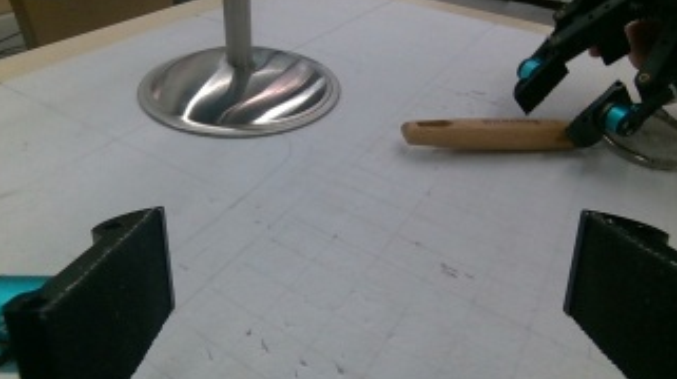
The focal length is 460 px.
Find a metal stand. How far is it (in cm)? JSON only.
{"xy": [239, 91], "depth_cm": 32.5}
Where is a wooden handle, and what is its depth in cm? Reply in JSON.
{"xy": [460, 133], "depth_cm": 28.1}
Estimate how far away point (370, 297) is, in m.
0.198
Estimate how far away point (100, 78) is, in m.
0.346
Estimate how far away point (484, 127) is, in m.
0.284
